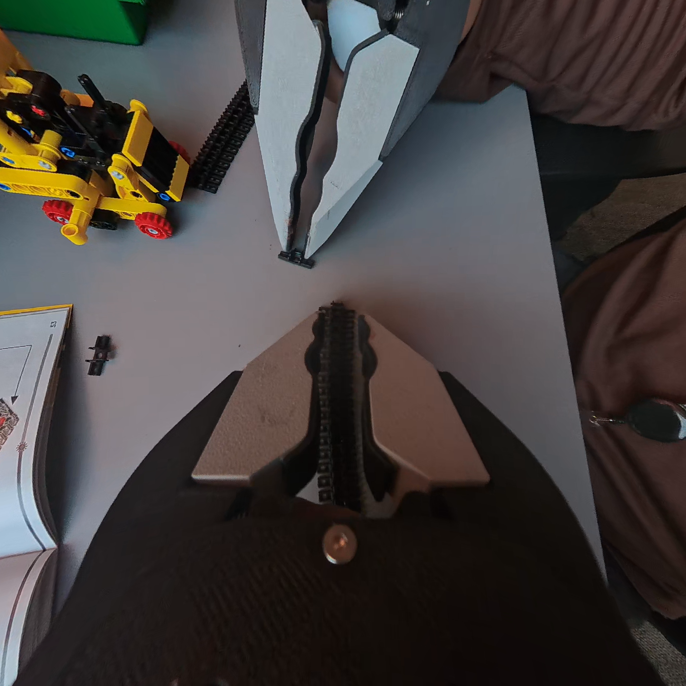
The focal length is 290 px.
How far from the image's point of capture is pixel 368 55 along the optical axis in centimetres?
11.9

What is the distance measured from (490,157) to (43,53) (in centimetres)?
31.5

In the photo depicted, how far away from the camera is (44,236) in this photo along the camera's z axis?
0.166 m

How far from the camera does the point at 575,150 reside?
267 millimetres

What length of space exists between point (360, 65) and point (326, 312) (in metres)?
0.111

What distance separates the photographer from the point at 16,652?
11.1 cm

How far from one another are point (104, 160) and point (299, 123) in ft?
0.301

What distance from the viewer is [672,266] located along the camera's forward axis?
0.219 m

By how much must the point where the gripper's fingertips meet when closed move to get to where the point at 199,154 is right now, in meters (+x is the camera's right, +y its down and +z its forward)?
(-0.092, -0.106, 0.032)

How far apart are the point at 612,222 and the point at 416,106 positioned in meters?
1.432

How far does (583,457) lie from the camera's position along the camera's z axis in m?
0.161

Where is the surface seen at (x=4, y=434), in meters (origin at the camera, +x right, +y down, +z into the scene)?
(-0.151, 0.041, 0.129)

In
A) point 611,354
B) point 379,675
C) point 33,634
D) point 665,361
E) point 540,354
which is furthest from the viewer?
point 611,354

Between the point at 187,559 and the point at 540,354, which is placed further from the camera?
the point at 540,354

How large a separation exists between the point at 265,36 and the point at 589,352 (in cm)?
30.3

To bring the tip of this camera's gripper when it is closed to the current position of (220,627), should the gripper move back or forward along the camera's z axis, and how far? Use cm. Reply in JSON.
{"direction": "back", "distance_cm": 11.1}

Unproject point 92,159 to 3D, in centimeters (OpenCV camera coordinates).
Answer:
(-11.4, -8.4, 13.1)

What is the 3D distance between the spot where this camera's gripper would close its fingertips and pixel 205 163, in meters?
0.136

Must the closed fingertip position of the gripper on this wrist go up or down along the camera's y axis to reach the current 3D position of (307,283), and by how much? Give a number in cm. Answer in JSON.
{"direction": "up", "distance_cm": 2.1}

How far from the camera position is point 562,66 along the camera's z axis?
204 millimetres

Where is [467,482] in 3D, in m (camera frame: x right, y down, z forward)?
(0.028, 0.031, 0.064)

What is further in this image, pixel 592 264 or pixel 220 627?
pixel 592 264

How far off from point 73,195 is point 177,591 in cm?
18.0

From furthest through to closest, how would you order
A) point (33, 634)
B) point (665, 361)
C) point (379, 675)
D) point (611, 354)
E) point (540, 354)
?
point (611, 354) → point (665, 361) → point (540, 354) → point (33, 634) → point (379, 675)

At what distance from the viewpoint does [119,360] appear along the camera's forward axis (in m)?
0.154

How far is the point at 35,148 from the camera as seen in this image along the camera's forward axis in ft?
0.429

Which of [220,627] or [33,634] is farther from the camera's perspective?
[33,634]
